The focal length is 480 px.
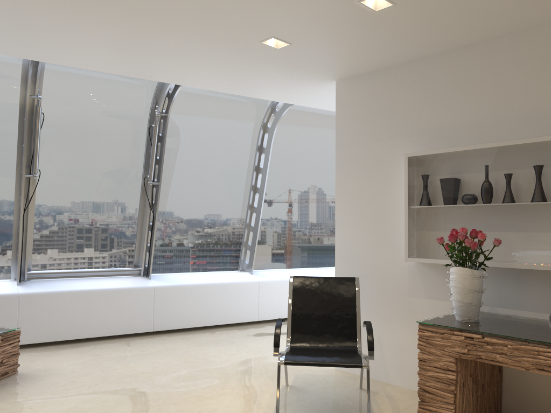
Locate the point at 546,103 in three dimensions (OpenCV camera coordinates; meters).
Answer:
(1.96, -0.75, 3.46)

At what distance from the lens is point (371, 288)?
4479 millimetres

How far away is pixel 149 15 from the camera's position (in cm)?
344

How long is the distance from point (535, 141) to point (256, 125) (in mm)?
4141

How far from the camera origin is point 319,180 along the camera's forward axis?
7.69 metres

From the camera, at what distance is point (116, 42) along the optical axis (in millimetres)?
3940

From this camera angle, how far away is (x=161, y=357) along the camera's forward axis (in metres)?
5.10

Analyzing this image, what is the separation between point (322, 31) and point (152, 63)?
167 cm

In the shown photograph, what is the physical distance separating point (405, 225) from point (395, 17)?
5.47 ft

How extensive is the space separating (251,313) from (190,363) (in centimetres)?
206

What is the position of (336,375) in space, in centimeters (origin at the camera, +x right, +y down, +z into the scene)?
(58, 160, 454)

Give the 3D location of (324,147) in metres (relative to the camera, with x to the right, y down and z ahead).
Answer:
(0.78, -0.94, 7.57)

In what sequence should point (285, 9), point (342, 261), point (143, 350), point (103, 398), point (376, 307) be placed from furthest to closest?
point (143, 350), point (342, 261), point (376, 307), point (103, 398), point (285, 9)

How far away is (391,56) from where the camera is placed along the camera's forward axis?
4182mm

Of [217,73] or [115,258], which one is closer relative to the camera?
[217,73]

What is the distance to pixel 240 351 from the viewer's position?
17.6ft

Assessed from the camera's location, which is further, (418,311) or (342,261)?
(342,261)

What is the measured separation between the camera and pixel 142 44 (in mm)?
3982

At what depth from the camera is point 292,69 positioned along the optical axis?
456cm

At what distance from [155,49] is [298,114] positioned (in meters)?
3.24

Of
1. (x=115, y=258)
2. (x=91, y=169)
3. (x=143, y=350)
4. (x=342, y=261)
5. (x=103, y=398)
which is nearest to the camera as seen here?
(x=103, y=398)

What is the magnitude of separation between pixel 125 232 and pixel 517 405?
4.84 metres

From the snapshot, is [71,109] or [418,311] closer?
[418,311]
